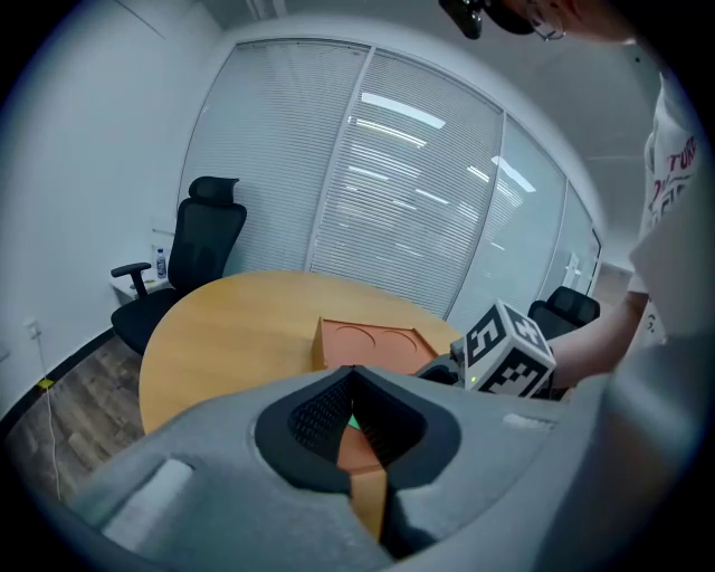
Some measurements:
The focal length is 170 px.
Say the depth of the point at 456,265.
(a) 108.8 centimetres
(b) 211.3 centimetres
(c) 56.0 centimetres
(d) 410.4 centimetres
(a)
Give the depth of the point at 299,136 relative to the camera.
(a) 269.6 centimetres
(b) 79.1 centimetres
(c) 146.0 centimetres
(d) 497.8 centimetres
(b)
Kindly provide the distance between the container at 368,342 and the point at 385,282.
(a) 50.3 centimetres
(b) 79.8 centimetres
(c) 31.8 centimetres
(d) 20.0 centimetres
(b)
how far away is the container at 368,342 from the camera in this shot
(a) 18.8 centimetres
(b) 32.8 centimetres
(b)
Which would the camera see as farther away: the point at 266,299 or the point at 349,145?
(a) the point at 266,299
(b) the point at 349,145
(b)
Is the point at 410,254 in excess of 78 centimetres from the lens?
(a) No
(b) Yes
(b)
